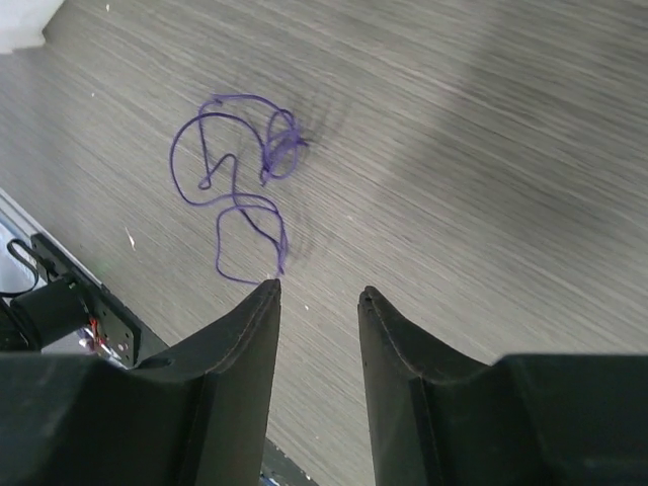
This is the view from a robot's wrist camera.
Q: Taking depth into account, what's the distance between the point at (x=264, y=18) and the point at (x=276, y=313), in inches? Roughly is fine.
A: 6
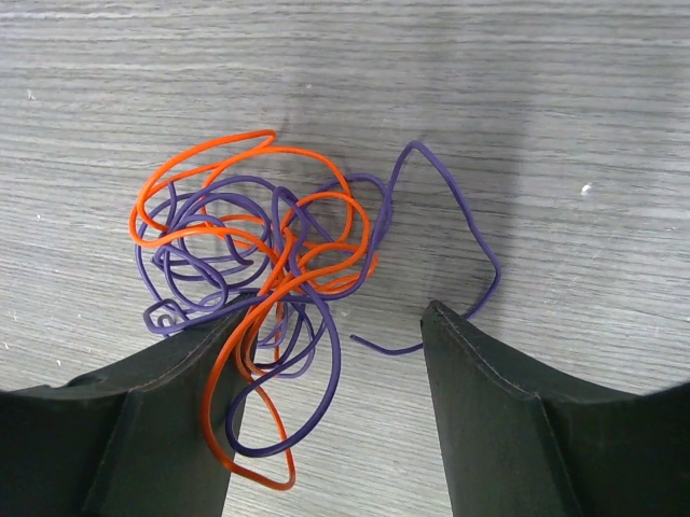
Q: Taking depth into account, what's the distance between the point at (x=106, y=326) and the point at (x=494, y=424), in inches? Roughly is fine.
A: 7
